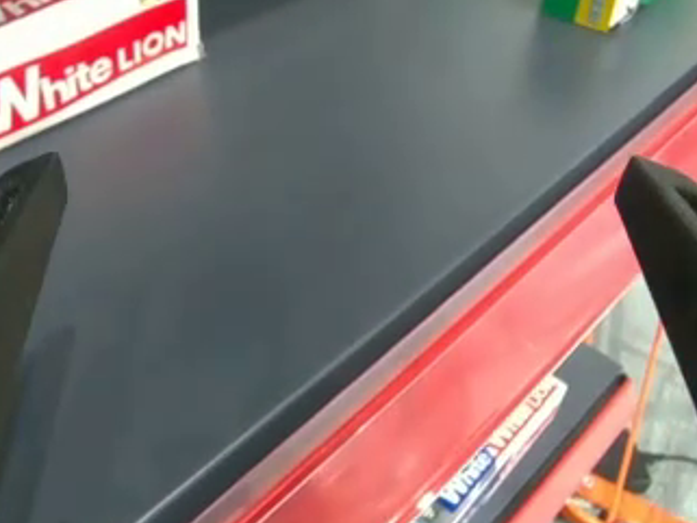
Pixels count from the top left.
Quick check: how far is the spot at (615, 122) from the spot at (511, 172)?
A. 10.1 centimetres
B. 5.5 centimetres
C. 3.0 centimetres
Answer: B
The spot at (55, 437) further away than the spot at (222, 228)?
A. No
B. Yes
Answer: A
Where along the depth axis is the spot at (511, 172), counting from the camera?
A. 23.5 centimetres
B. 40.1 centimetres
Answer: A
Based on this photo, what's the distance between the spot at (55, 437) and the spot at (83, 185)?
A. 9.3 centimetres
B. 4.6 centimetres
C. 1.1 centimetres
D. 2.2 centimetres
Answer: A
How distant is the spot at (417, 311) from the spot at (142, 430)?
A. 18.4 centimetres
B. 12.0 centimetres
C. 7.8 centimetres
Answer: C
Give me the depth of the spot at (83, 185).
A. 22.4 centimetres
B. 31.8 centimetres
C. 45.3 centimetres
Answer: A
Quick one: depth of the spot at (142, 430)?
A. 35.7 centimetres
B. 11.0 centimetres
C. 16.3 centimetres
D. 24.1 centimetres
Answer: C
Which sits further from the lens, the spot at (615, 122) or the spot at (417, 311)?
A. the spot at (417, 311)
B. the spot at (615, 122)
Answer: B
